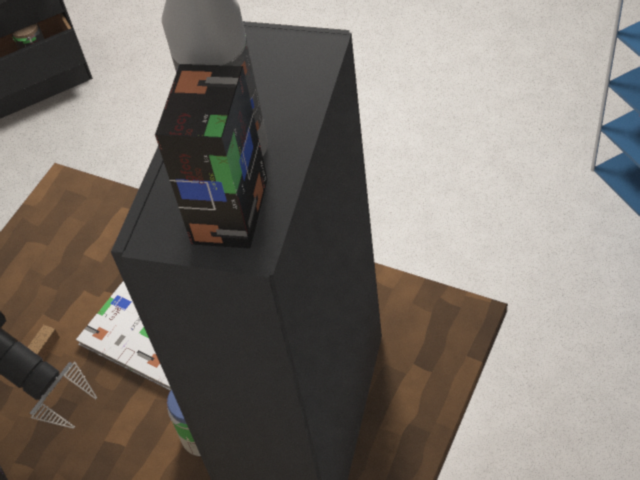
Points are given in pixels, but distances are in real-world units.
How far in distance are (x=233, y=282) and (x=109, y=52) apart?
2.525 meters

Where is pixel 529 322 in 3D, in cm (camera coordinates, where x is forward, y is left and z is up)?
(258.4, -53.3, -21.0)

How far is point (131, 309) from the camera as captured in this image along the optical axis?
71.47 inches

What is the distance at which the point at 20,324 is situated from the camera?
72.47 inches

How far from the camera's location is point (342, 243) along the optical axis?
1318 millimetres

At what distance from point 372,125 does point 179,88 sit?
2.145 meters

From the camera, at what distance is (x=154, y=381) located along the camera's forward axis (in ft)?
5.702

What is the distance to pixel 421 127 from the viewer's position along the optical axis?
303.3cm

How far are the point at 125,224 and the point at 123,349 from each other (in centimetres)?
74.3

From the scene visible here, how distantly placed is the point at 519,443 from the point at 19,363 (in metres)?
1.265

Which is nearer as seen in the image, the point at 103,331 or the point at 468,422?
the point at 103,331

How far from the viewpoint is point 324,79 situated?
1.167 metres

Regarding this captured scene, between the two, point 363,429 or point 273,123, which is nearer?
point 273,123

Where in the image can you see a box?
[44,341]

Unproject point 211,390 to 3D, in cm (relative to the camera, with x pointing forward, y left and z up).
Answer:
(123.7, 13.2, -18.3)

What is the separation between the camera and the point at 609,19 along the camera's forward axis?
323.5 cm

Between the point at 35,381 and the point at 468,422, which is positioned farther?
the point at 468,422

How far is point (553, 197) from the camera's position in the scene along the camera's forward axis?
111.07 inches
